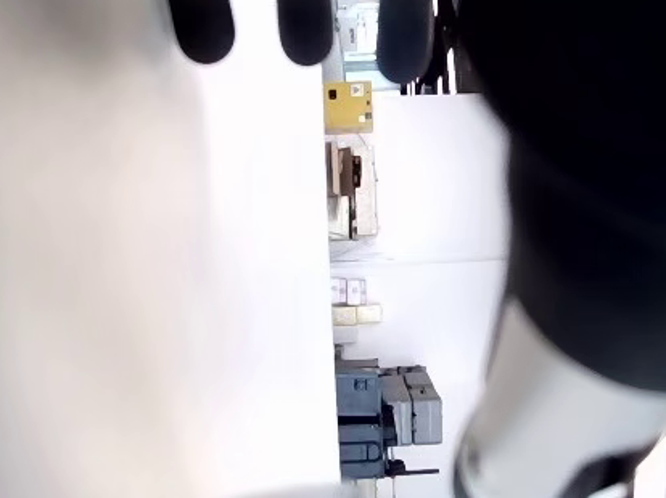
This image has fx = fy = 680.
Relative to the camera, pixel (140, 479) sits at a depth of 12 cm.
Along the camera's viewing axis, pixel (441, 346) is 417 cm out.
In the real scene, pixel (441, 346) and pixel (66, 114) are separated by 418 cm, point to point.
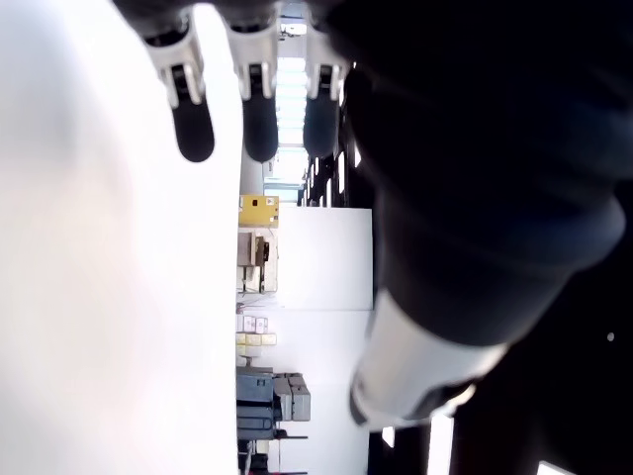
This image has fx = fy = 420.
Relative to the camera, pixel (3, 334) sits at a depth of 7 cm.
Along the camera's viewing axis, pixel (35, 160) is 9 cm out.
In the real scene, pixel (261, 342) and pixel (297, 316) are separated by 46 cm, point to point.
